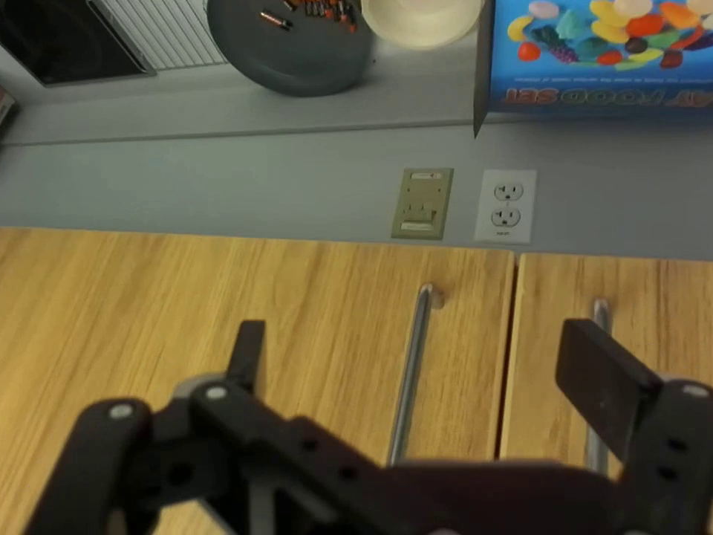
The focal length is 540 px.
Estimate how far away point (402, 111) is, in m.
0.856
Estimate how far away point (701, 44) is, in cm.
50.3
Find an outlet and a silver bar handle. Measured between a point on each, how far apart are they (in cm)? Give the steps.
Outlet: at (509, 186), depth ≈ 73.0 cm
Silver bar handle: at (430, 299), depth ≈ 30.4 cm
Gap in the image plane ≈ 24.0 cm
Depth gap = 73.0 − 30.4 = 42.6 cm
Straight-line distance = √(gap in the image plane² + depth gap²) = √(24.0² + 42.6²) = 48.9 cm
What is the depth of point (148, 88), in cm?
110.1
